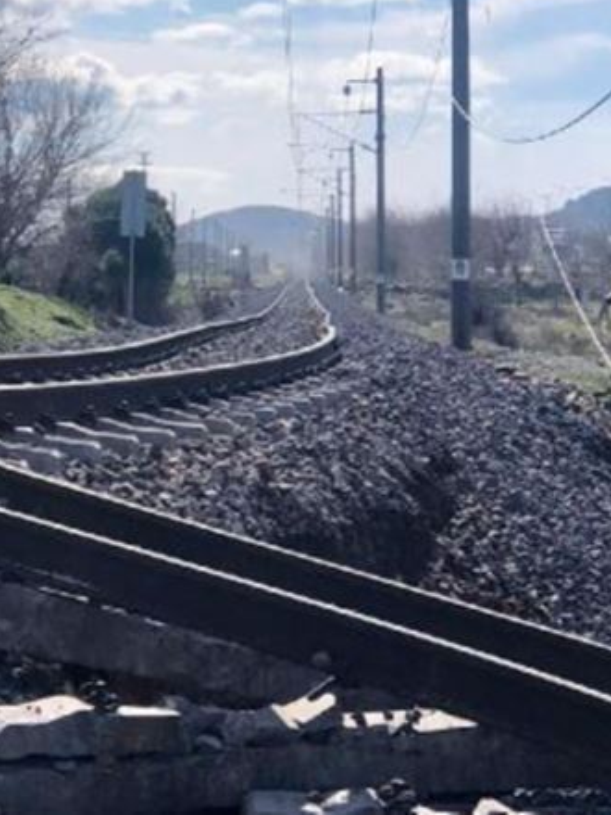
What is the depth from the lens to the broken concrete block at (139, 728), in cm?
623.8
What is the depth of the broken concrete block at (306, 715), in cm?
641.0
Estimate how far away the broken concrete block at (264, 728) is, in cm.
637.5
